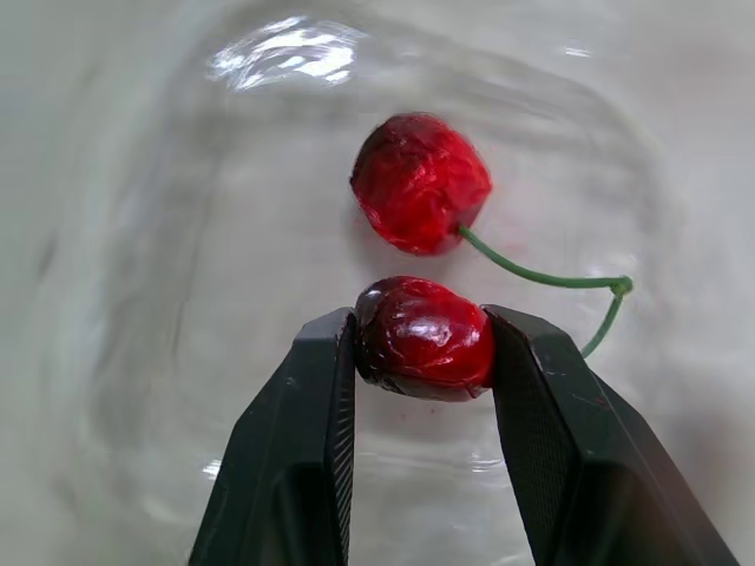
Query: Grasp planning: width of the red cherry at column 420, row 179 (mm)? A rough figure will do.
Result: I'd estimate 32 mm.
Query: How far from the camera would you say the red cherry at column 420, row 179 is (mm)? A rough figure will do.
Result: Maybe 103 mm.
